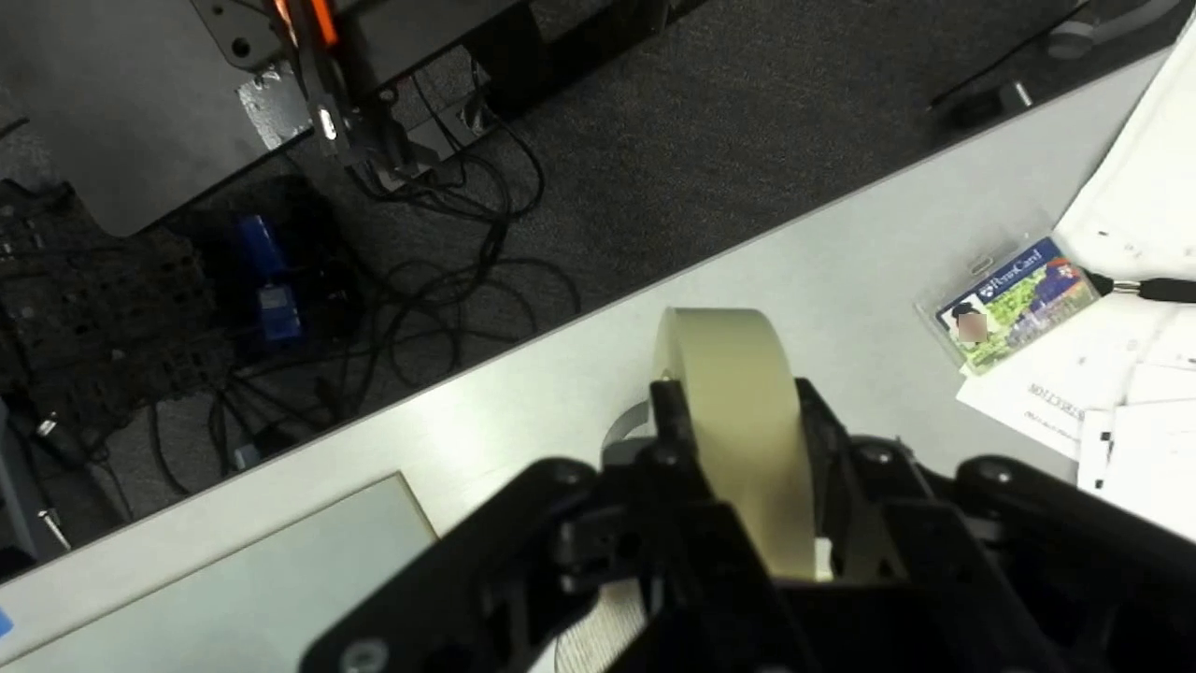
width of the plastic-sleeved card at column 1035, row 291 in scene ... 5.6 cm.
the plastic-sleeved card at column 1035, row 291 camera distance ... 46.0 cm.
